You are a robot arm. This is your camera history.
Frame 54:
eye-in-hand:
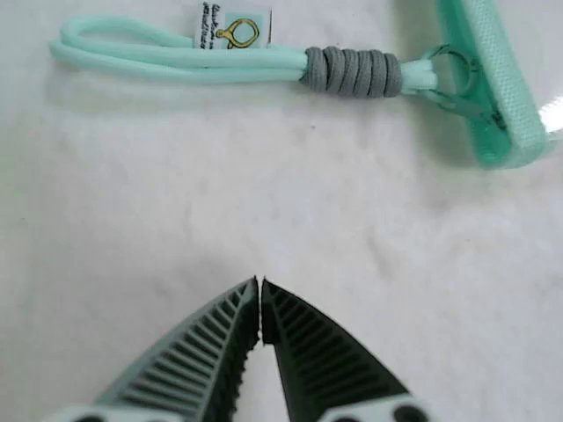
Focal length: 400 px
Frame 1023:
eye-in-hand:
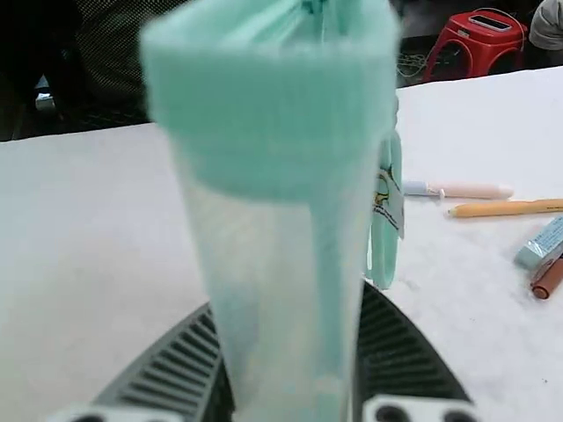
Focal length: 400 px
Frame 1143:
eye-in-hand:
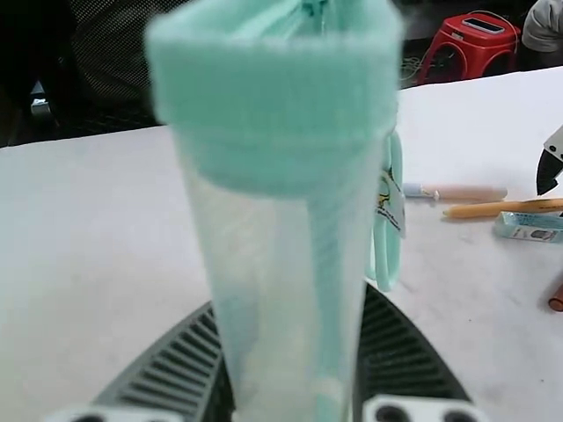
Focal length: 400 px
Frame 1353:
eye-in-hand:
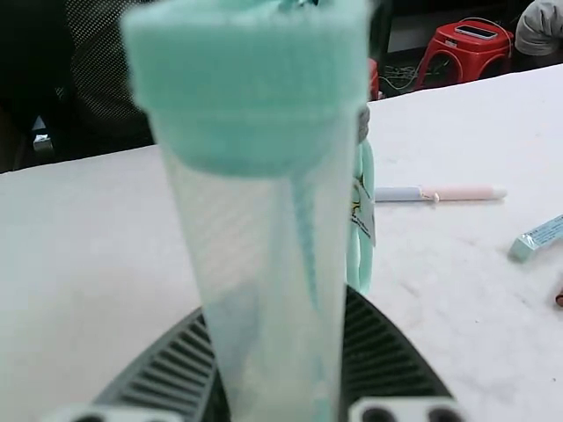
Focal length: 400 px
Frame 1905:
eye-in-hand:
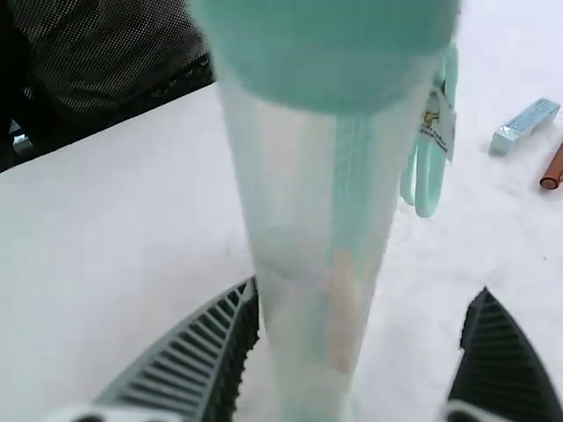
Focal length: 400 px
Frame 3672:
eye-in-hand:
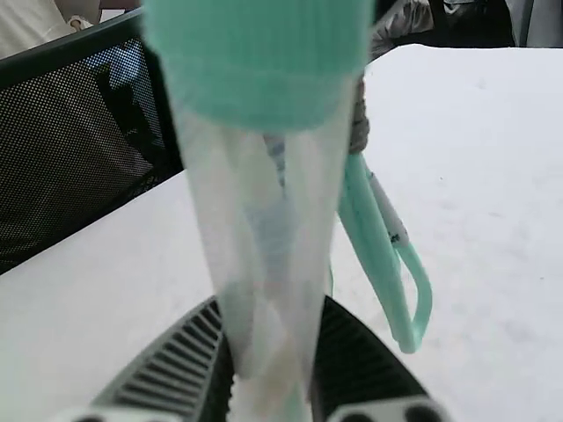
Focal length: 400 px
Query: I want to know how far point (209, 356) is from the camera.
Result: 93 millimeters
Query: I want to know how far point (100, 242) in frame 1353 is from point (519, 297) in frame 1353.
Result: 312 millimeters
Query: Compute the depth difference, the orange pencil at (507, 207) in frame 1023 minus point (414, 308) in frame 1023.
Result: 44 millimeters
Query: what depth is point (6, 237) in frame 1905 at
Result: 374 millimeters
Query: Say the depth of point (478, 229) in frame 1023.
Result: 289 millimeters
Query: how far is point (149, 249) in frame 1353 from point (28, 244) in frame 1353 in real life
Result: 116 millimeters
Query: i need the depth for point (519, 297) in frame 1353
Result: 248 millimeters
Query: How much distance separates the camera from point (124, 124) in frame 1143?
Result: 743 millimeters
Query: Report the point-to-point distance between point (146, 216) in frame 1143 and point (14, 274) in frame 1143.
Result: 103 millimeters
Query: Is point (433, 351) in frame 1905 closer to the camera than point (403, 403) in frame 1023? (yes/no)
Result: no
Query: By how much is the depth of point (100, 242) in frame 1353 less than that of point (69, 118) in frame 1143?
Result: 405 millimeters
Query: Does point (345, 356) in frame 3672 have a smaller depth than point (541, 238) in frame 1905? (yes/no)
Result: yes
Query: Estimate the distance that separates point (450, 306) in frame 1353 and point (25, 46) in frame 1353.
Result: 666 millimeters
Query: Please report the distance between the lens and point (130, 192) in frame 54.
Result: 185 millimeters
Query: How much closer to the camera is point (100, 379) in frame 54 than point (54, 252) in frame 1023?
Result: 138 millimeters
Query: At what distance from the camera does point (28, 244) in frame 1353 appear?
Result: 344 millimeters
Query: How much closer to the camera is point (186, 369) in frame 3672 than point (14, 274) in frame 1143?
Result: 212 millimeters
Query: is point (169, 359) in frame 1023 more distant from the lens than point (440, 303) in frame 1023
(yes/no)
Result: no
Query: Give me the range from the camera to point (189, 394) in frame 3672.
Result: 83 millimeters
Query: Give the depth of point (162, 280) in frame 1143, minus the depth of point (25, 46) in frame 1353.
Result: -304 millimeters
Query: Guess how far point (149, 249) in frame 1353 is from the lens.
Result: 320 millimeters
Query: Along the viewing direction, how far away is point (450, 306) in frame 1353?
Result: 249 millimeters
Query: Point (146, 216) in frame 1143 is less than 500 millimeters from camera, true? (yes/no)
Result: yes
